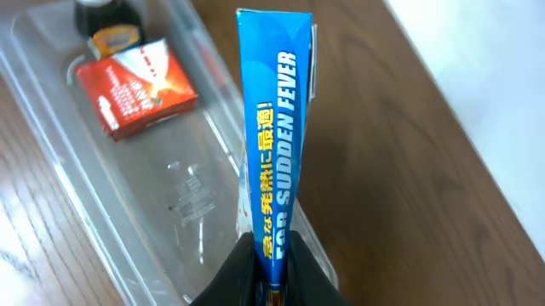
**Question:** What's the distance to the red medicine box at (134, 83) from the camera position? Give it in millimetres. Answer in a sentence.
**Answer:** Seen from the camera, the red medicine box at (134, 83) lies at a depth of 248mm.

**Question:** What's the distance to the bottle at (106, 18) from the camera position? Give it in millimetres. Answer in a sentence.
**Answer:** Seen from the camera, the bottle at (106, 18) lies at a depth of 217mm.

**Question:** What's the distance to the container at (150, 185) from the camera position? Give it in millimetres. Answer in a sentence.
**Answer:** Seen from the camera, the container at (150, 185) lies at a depth of 274mm.

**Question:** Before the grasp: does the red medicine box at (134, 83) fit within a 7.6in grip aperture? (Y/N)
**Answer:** Y

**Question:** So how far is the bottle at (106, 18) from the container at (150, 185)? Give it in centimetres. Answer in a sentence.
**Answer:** A string stretched from the bottle at (106, 18) to the container at (150, 185) would measure 15.1cm.

